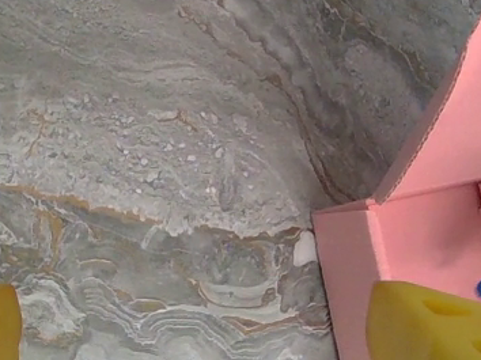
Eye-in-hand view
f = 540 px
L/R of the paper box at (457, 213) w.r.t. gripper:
Right.
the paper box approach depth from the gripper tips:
21.3 cm.
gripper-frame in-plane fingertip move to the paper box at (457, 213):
17.1 cm right / 13.3 cm down.
